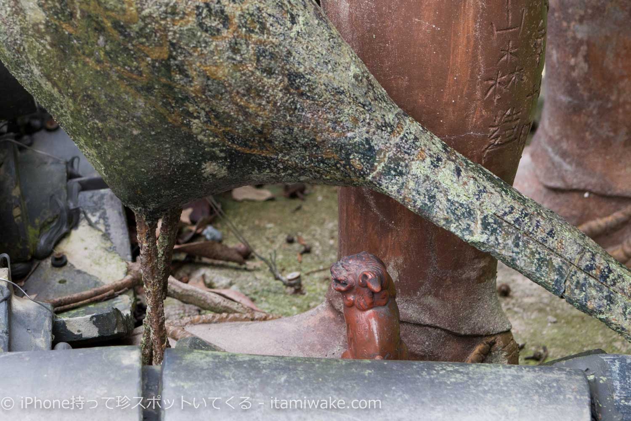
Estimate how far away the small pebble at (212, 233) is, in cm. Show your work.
Edges: (201, 234), (222, 234)
True size ≈ 7.4 cm
Size in pixels = 222 - 201 = 21 px
Focal length ≈ 690 px
Distance = focal length * true size / size in pixels = 690 * 7.4 / 21 = 243.1 cm
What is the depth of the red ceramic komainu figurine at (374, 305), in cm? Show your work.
Edges: (361, 252), (378, 359)
True size ≈ 18.8 cm
Size in pixels = sqrt((378 - 361)^2 + (359 - 252)^2) = 108 px
Distance = focal length * true size / size in pixels = 690 * 18.8 / 108 = 120.1 cm
